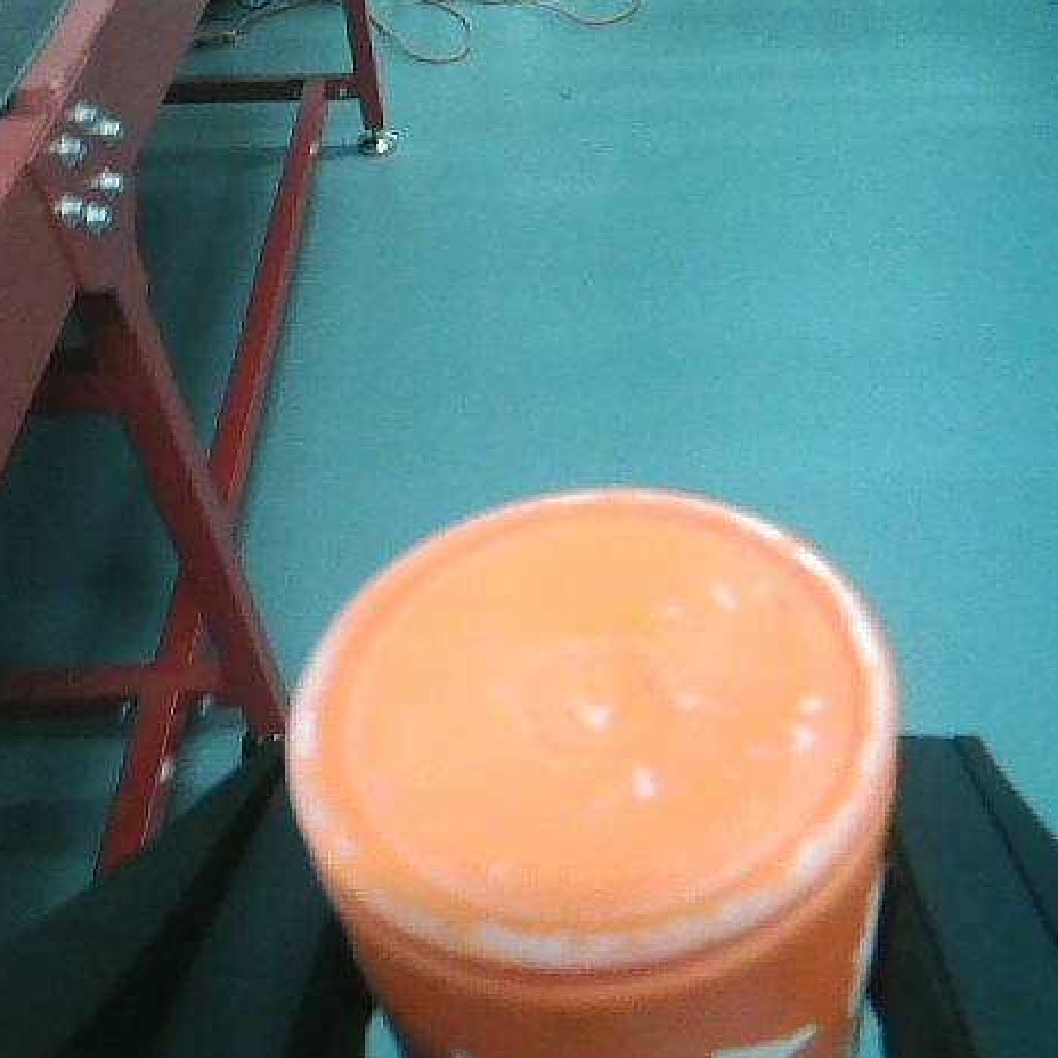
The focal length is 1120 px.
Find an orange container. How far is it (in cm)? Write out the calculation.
Location: (593, 733)
Edges: (290, 788), (892, 788)
Span in the image = 892 − 290 = 602 px
Physical span ≈ 5.1 cm
Depth = focal length × physical span / span in the image = 1120 × 5.1 / 602 = 9.5 cm
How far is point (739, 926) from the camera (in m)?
0.087
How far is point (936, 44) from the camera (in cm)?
250.4
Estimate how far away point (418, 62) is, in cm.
252.4
